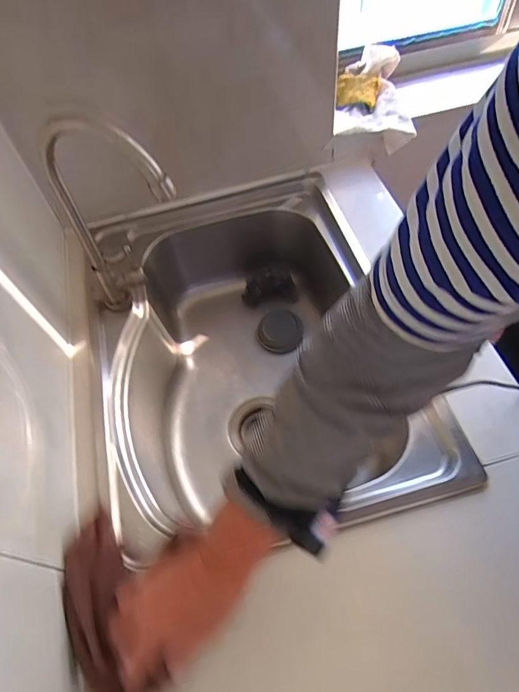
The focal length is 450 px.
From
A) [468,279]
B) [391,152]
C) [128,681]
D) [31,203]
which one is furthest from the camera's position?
[391,152]

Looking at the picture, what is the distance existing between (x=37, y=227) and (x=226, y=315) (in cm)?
36.0

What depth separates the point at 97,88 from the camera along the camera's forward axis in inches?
33.92

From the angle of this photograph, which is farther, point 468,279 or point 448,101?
point 448,101

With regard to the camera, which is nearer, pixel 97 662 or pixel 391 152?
pixel 97 662

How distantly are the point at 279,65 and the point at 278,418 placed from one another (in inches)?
26.47

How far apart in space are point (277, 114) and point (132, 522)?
0.769m

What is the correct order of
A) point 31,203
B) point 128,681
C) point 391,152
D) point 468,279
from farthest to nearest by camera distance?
point 391,152, point 31,203, point 128,681, point 468,279

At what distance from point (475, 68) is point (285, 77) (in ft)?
1.153

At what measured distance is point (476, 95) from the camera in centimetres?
83.6

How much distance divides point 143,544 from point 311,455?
25.2 centimetres

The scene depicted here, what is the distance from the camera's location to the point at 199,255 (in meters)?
0.841

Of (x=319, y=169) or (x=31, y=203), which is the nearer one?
(x=31, y=203)

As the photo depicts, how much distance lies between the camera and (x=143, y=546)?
19.28 inches

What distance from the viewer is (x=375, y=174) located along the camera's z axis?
81.2 centimetres

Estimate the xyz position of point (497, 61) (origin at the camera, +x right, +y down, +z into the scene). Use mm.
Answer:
(439, -525, 830)

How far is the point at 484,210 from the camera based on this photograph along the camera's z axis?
0.250 m

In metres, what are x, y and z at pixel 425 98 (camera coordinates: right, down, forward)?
(0.304, -0.455, 0.827)

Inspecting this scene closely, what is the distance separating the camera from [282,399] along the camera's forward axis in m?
0.356

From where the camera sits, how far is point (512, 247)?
251 millimetres

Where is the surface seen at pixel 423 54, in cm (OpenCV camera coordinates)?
(29.5, -52.6, 81.3)

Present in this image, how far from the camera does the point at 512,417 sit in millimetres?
530

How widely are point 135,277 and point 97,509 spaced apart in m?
0.314
